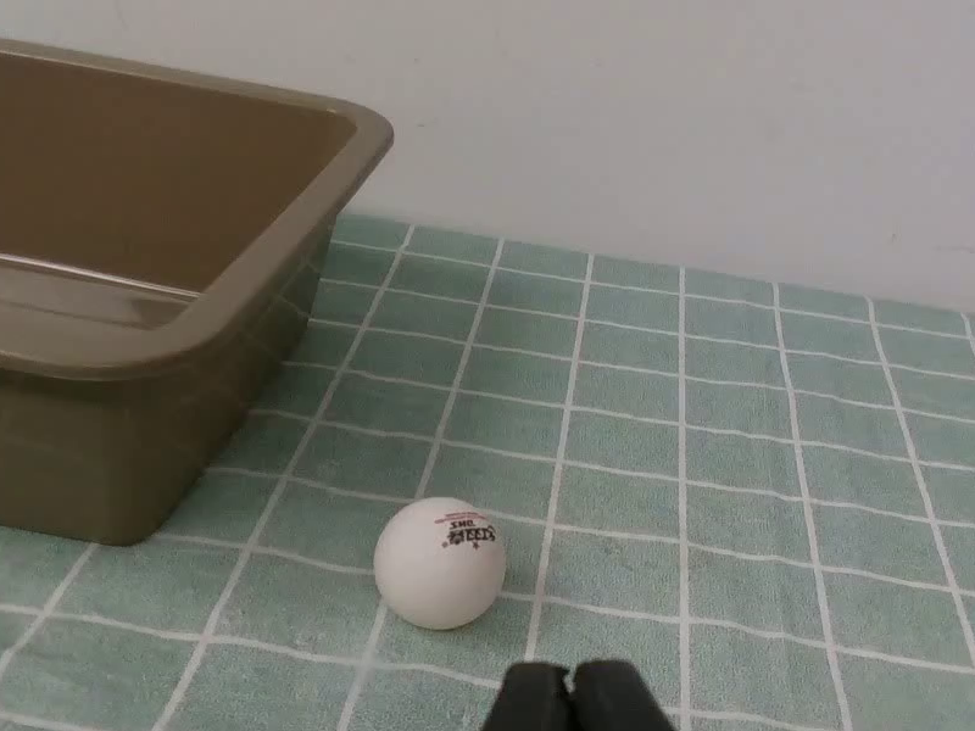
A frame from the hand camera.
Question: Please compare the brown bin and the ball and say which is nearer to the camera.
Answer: the ball

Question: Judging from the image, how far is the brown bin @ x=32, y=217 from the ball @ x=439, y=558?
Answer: 29.7 centimeters

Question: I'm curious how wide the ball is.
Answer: 3.9 centimeters

